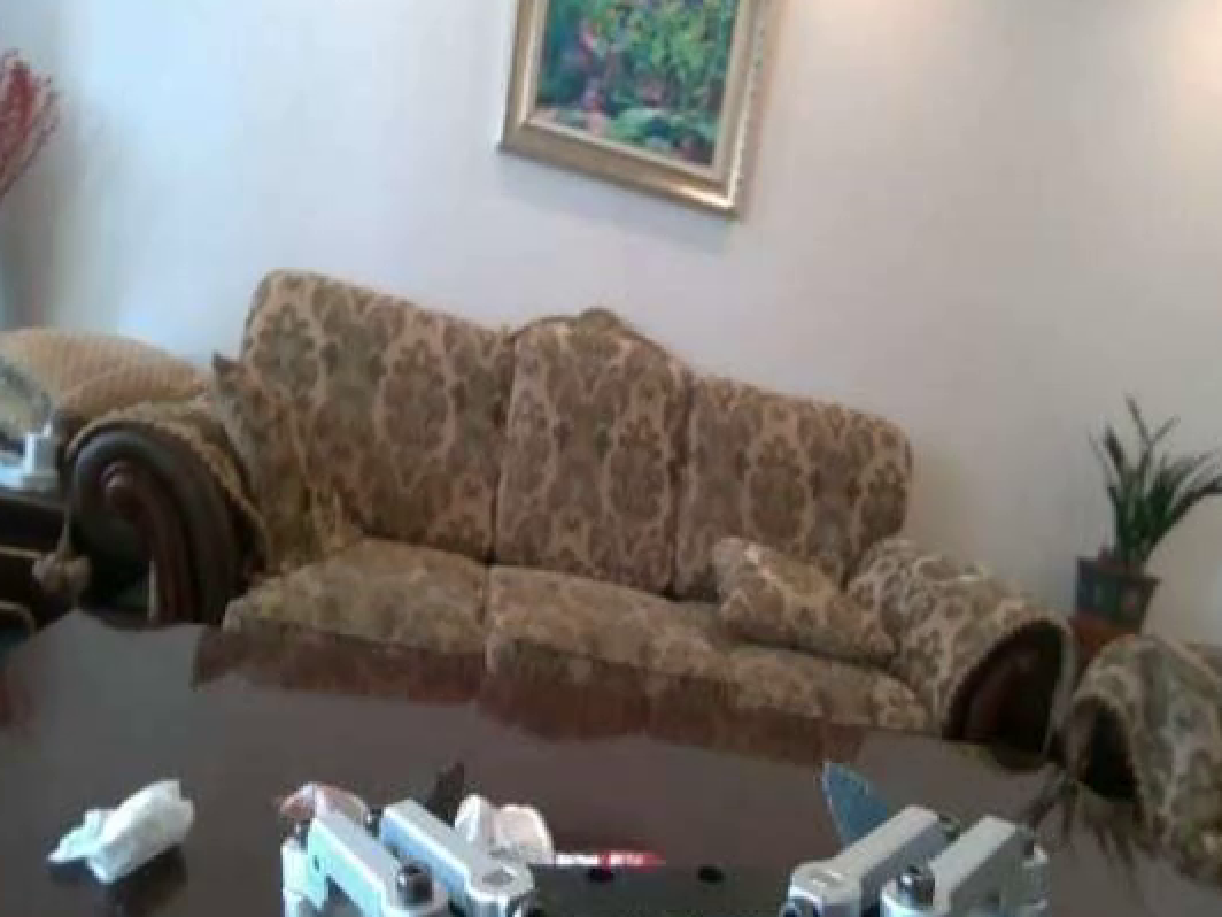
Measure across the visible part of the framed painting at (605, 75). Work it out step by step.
Actual size ≈ 76.8 cm
Endpoints: (513, 64), (755, 94)
Apparent size = √((755 - 513)² + (94 - 64)²) = 244 px
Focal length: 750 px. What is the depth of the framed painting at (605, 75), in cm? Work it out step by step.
Distance from the camera = focal length · actual size / apparent size = 750 · 76.8 / 244 = 236.1 cm
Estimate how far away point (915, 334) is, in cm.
258.1
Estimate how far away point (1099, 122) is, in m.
2.588
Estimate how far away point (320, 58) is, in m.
2.206
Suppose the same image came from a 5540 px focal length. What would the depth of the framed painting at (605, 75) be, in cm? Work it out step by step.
Distance from the camera = focal length · actual size / apparent size = 5540 · 76.8 / 244 = 1743.7 cm
